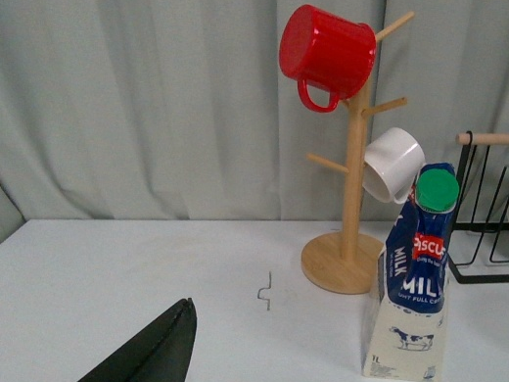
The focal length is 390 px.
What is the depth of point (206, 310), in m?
0.450
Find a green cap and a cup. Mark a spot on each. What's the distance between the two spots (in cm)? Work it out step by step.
Green cap: at (438, 187), depth ~ 27.3 cm
Cup: at (394, 158), depth ~ 44.7 cm
Offset across the image ~ 4.8 cm
Depth offset = 44.7 - 27.3 = 17.4 cm
Total distance = sqrt(offset across the image**2 + depth offset**2) = sqrt(4.8**2 + 17.4**2) = 18.0 cm
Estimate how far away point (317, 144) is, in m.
0.522
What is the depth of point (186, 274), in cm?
50.6
